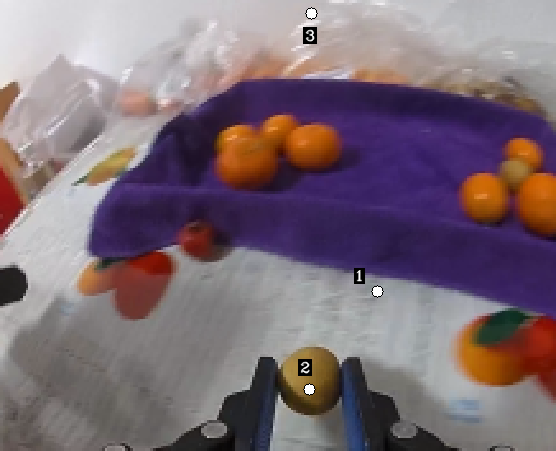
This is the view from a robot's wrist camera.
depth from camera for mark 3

Approx. 39.2 centimetres

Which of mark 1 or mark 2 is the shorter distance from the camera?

Mark 2

